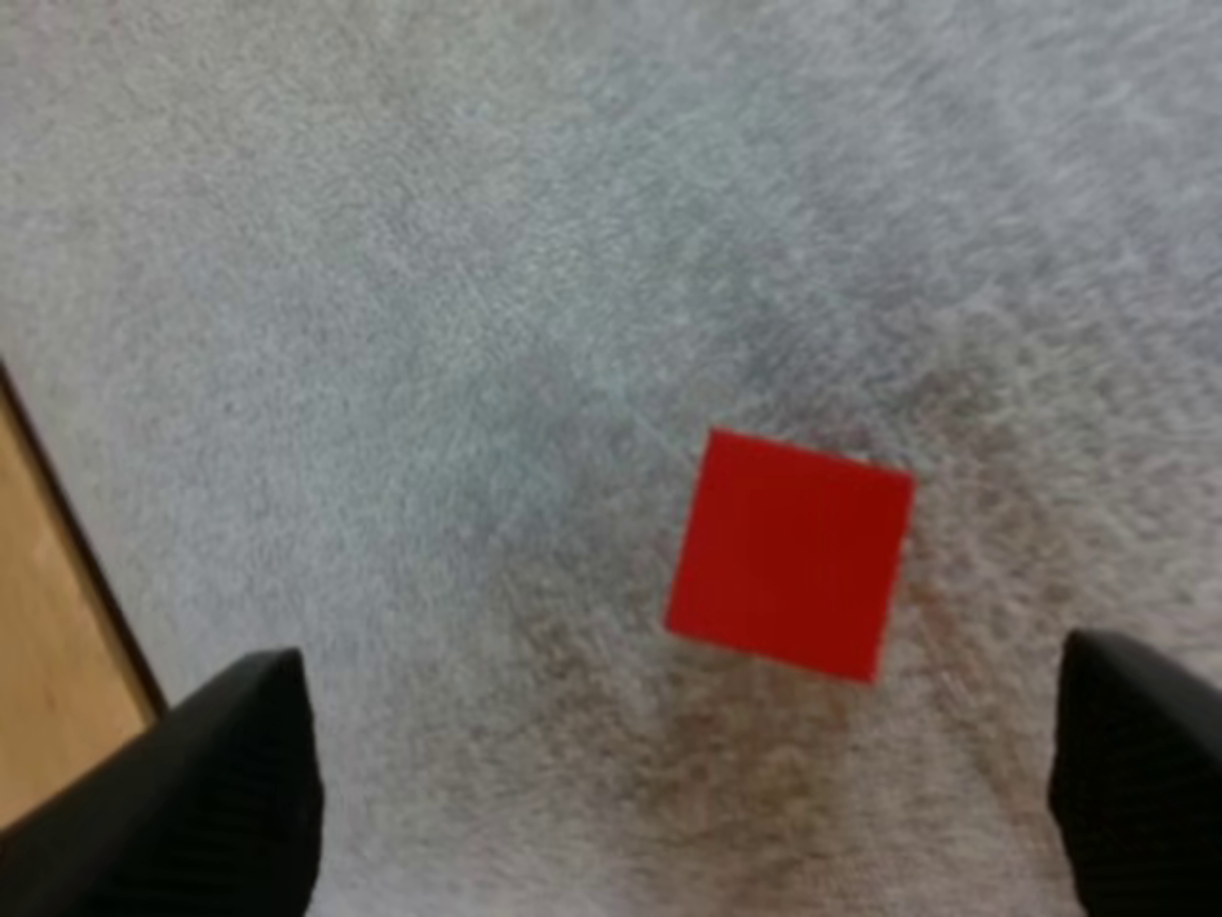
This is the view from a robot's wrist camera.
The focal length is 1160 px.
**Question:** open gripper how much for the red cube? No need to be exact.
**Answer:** Around 38 mm, I'd say.

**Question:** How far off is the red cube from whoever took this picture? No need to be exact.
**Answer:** About 211 mm from the camera.

